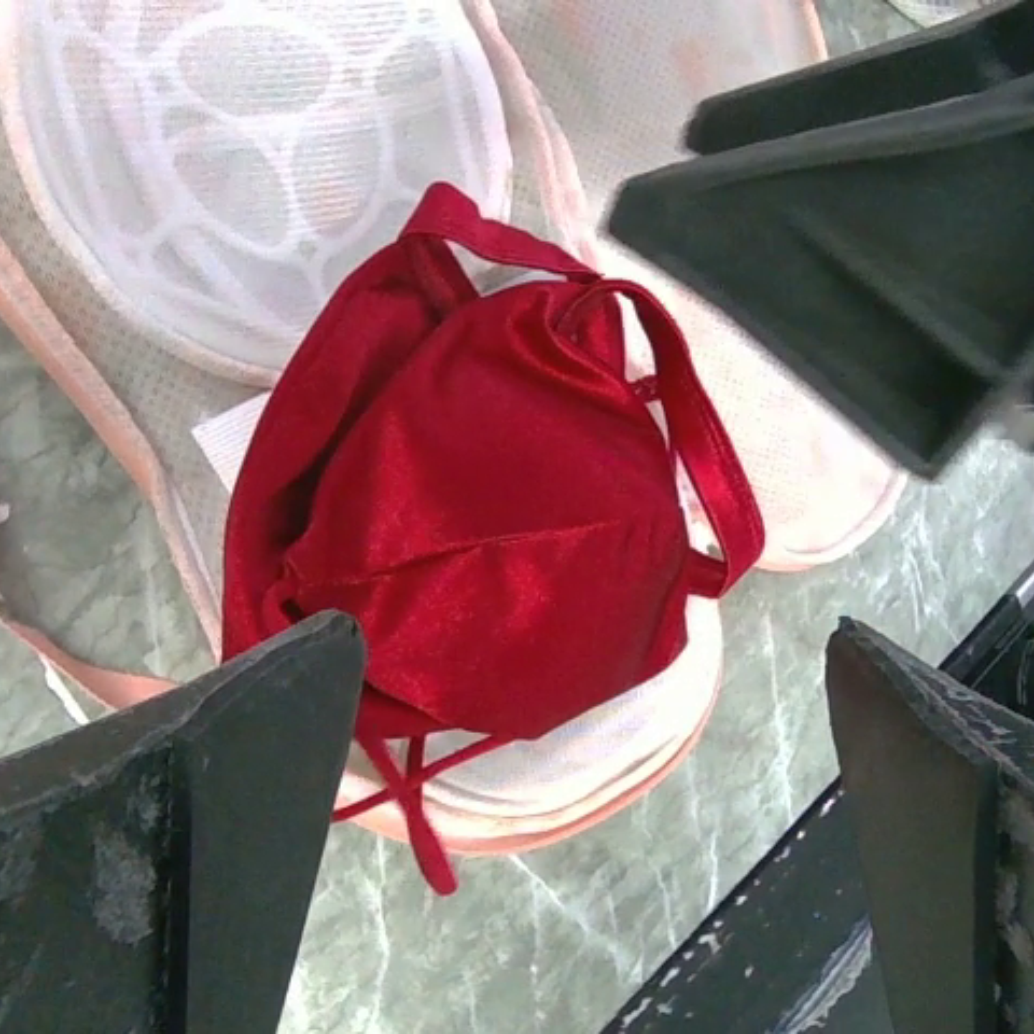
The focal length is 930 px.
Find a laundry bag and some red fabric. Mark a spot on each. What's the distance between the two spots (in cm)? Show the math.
Laundry bag: at (164, 160), depth ≈ 26.0 cm
Red fabric: at (457, 511), depth ≈ 23.6 cm
Offset across the image ≈ 13.2 cm
Depth offset = 26.0 − 23.6 = 2.4 cm
Total distance = √(offset across the image² + depth offset²) = √(13.2² + 2.4²) = 13.4 cm
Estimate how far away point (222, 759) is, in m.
0.099
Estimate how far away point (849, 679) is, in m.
0.132
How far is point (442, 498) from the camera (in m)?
0.237
